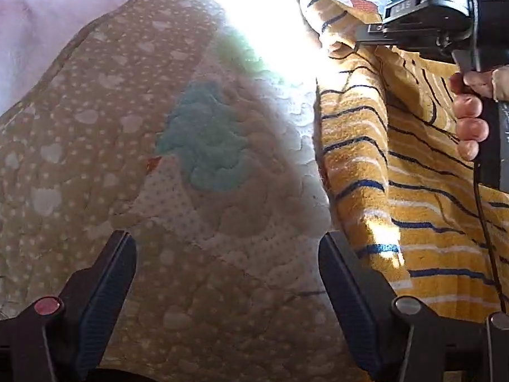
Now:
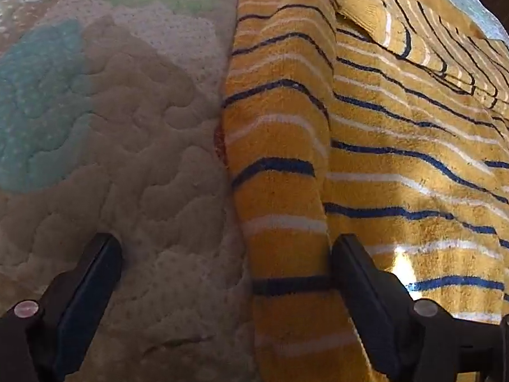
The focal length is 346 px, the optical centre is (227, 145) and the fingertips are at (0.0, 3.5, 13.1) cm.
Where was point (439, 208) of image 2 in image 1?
[454, 227]
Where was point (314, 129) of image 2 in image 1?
[382, 168]
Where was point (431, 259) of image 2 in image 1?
[449, 257]
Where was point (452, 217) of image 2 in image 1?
[463, 233]
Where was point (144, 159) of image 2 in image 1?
[283, 180]
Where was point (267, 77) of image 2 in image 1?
[353, 135]
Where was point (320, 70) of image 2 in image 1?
[381, 132]
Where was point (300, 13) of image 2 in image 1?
[366, 92]
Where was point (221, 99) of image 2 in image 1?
[320, 147]
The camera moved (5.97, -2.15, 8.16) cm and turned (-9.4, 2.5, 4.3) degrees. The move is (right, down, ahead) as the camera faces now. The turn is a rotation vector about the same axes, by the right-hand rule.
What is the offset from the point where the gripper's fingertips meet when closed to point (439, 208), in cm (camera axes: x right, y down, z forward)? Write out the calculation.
Same point in image 1: (454, 227)
Lens distortion: too large to triangulate
Estimated depth ≈ 16.8 cm
Right of the camera ≈ 12.1 cm
Down from the camera ≈ 3.6 cm
From the fingertips = (right, down, depth) - fingertips = (12.1, 3.6, 16.8) - (0.0, 3.5, 13.1) = (12.1, 0.1, 3.7) cm
Would the fingertips close on that exact spot? no
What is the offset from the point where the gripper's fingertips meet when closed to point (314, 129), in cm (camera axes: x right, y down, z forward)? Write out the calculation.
Same point in image 1: (382, 168)
Lens distortion: too large to triangulate
Estimated depth ≈ 14.4 cm
Right of the camera = (x - centre x) * depth / focal length = (314 - 227) * 14.4 / 346 = 3.6 cm
Down from the camera = (y - centre y) * depth / focal length = (129 - 145) * 14.4 / 346 = -0.7 cm
From the fingertips = (right, down, depth) - fingertips = (3.6, -0.7, 14.4) - (0.0, 3.5, 13.1) = (3.6, -4.2, 1.3) cm
Would the fingertips close on that exact spot? no
